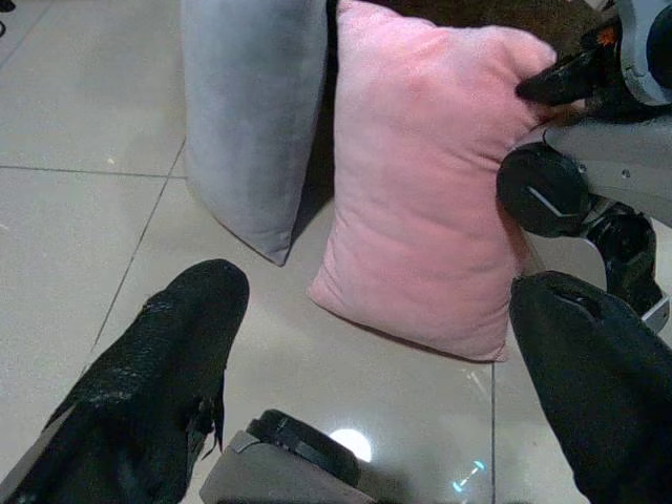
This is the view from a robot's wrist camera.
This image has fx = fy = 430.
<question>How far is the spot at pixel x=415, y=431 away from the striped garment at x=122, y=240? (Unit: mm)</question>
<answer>I can't tell, because I don't see any striped garment.</answer>
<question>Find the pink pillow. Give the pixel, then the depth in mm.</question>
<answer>x=420, y=179, 443 mm</answer>
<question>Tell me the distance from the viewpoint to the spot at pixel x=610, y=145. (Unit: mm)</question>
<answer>311 mm.</answer>
